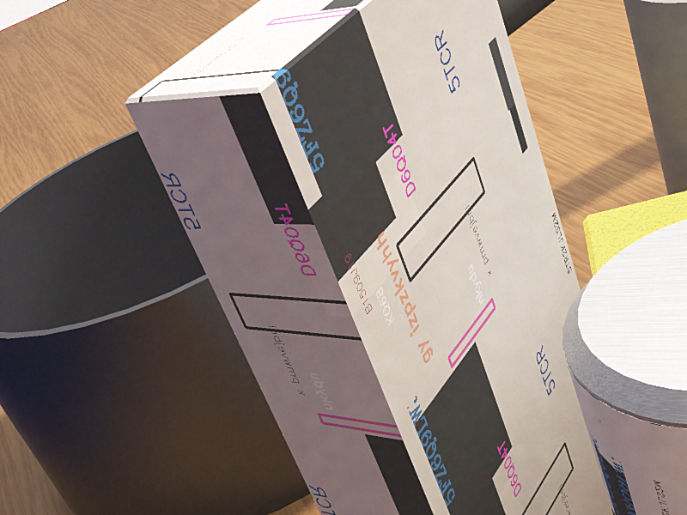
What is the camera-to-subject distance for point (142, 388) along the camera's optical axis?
35.9cm

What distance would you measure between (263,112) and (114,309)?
1.055 feet

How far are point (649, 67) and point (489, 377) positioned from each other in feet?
0.65

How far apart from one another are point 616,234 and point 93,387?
0.19 metres

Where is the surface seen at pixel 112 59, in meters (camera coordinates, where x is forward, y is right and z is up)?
(0.996, -0.207, 0.178)

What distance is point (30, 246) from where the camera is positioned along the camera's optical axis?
1.557ft

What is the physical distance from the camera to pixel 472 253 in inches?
10.29

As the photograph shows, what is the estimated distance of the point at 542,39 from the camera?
0.68 metres

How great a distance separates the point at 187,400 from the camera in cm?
36.2

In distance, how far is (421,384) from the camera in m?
0.25

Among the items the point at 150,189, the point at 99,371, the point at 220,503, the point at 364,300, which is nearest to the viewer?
the point at 364,300

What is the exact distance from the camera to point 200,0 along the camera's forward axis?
107.3 centimetres

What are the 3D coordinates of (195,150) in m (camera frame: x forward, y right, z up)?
(0.222, -0.030, 0.021)

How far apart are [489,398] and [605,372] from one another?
7.2 centimetres

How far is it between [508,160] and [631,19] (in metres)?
0.17

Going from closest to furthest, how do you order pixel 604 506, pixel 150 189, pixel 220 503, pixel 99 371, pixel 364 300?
pixel 364 300 → pixel 604 506 → pixel 99 371 → pixel 220 503 → pixel 150 189

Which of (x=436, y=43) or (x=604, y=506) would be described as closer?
(x=436, y=43)

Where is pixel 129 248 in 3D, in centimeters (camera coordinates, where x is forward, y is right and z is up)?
(50.8, -9.8, 0.4)

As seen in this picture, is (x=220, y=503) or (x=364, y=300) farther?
(x=220, y=503)

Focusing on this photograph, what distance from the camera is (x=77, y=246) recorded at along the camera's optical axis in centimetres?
49.3

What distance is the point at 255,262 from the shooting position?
0.763 ft

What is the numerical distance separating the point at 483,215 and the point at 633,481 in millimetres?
81
